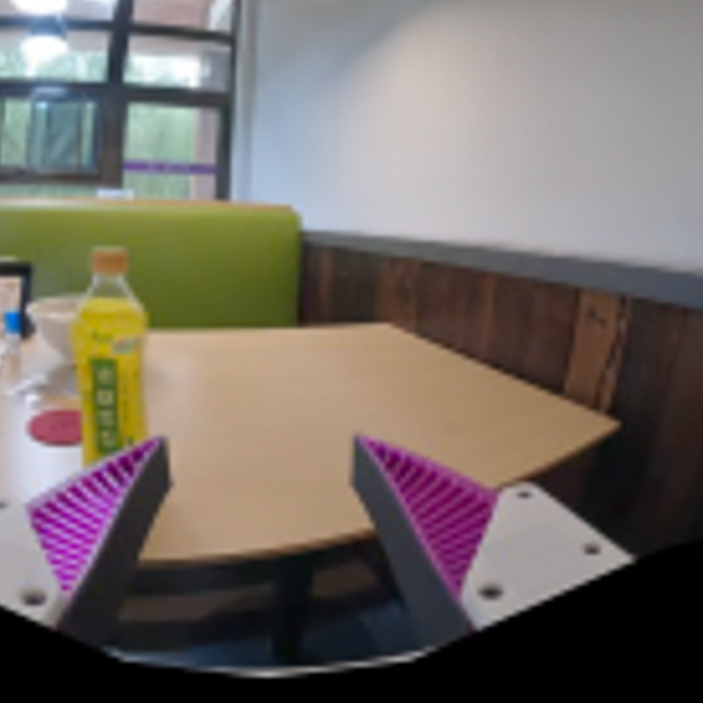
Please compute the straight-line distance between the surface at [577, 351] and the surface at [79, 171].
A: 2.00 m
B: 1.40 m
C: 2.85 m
C
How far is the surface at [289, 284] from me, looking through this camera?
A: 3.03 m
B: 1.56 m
B
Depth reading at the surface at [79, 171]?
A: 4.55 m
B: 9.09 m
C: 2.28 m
C
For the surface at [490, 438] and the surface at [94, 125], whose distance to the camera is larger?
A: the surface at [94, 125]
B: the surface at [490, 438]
A
